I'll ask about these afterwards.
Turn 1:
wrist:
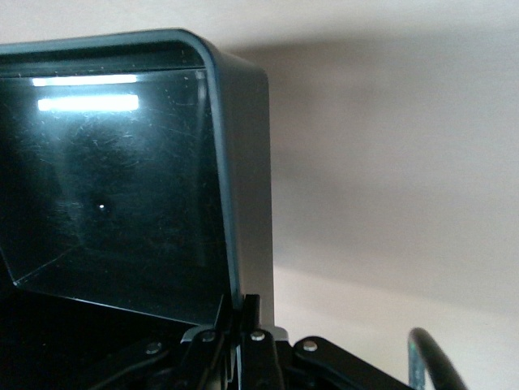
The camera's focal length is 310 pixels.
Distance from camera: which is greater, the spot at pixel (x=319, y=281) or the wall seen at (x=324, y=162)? the spot at pixel (x=319, y=281)
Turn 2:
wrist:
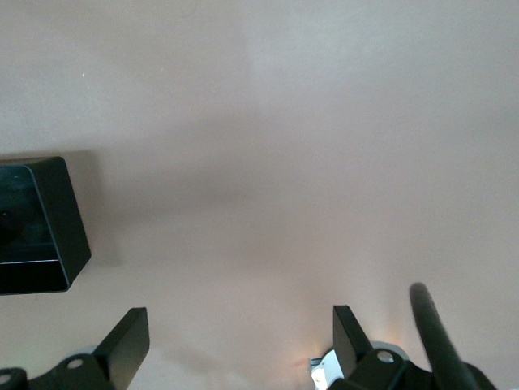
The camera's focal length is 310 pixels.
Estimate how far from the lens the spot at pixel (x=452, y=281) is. 682 mm
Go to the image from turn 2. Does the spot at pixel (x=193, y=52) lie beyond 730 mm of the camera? no
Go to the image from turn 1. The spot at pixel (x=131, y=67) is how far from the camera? 208 mm
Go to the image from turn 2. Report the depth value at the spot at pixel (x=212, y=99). 563 mm
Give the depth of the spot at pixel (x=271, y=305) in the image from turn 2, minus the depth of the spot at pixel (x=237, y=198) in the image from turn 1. 580 mm
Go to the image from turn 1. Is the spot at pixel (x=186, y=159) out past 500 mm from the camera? no
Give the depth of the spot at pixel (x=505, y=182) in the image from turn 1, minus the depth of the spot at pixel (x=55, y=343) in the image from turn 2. -504 mm
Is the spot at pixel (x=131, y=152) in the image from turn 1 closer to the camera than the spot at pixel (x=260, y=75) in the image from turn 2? yes
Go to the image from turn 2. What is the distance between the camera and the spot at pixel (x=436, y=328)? 128 mm
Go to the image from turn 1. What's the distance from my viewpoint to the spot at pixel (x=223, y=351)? 117 mm
